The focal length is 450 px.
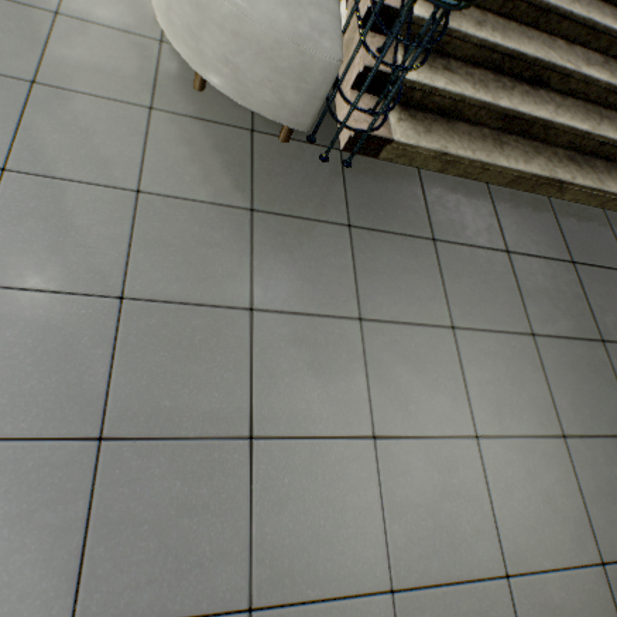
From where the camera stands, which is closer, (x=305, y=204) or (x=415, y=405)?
(x=415, y=405)

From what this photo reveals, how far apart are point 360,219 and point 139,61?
1383mm

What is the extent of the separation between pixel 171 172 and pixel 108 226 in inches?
15.5

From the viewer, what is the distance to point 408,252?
231cm

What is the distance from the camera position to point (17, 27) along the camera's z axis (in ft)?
6.55

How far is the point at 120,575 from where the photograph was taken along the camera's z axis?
55.5 inches

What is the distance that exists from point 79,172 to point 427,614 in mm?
2123

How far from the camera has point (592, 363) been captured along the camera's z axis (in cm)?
245

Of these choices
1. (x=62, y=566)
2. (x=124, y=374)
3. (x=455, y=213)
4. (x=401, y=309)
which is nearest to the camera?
(x=62, y=566)

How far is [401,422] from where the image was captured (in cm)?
192

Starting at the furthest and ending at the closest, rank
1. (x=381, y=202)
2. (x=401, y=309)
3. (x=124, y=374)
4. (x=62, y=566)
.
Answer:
1. (x=381, y=202)
2. (x=401, y=309)
3. (x=124, y=374)
4. (x=62, y=566)

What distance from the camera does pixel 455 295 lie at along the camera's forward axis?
2302 millimetres

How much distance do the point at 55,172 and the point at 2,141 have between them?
242 mm

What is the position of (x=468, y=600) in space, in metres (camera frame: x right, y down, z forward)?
(0.58, 1.04, 1.74)

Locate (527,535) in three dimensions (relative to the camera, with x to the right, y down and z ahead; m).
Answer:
(0.88, 0.90, 1.93)

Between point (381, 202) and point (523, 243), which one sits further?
point (523, 243)

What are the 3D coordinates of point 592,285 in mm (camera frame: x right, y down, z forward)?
(1705, -151, 2719)

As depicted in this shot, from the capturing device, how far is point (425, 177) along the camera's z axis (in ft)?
8.48

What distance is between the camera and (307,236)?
6.95 feet

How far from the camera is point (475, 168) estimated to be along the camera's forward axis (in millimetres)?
2635

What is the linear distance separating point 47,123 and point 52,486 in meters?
1.45

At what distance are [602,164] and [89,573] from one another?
355 cm

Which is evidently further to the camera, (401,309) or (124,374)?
(401,309)
